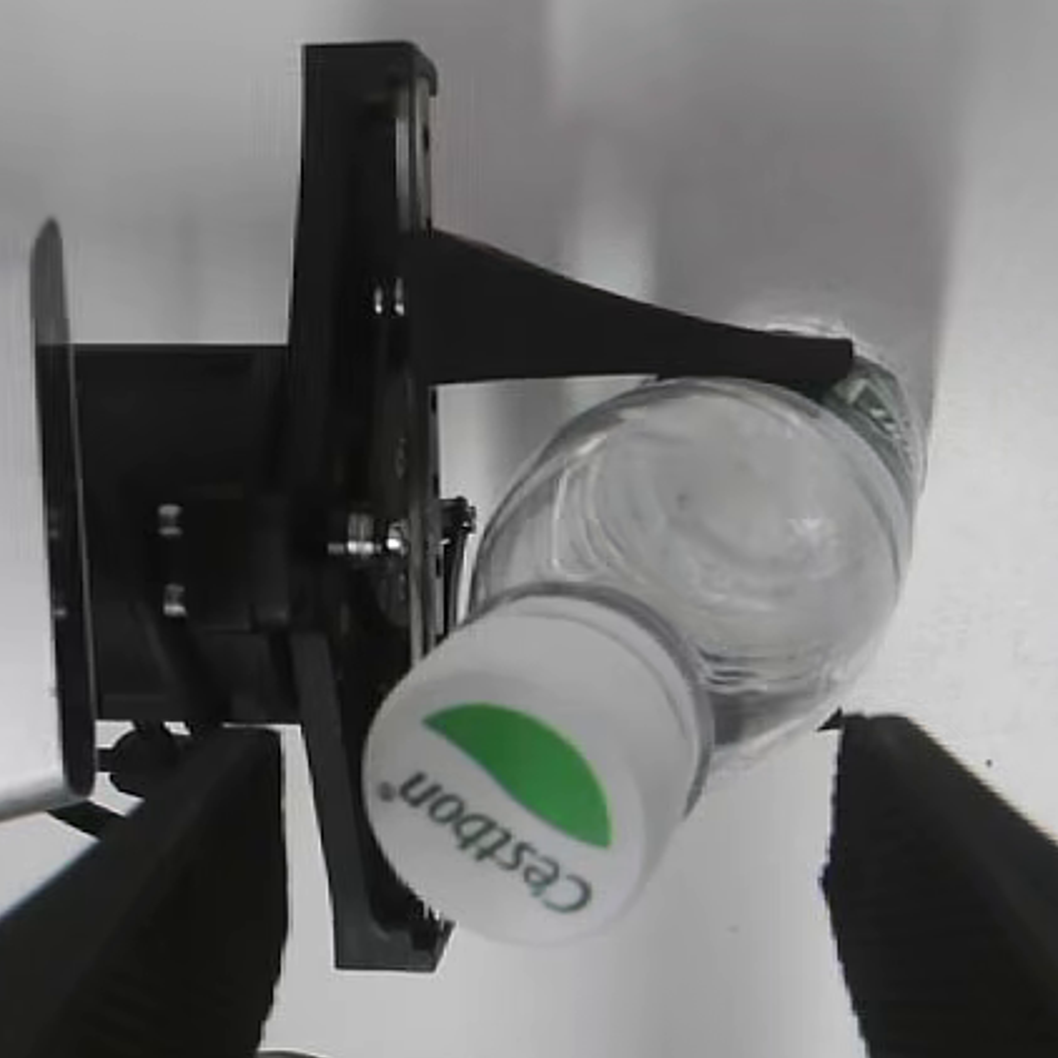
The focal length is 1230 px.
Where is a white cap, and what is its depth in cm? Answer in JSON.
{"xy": [535, 755], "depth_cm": 11.7}
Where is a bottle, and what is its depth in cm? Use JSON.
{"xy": [693, 562], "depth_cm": 16.2}
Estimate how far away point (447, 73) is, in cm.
29.0
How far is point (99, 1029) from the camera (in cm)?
7.7
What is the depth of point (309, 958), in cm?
39.0
